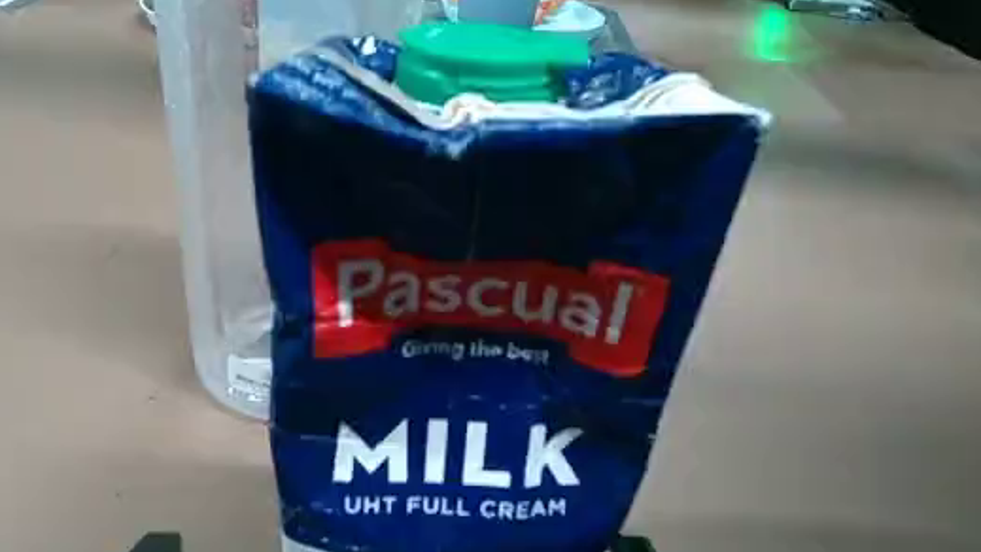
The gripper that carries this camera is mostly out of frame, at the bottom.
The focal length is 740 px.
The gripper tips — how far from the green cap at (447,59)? 9.8 cm
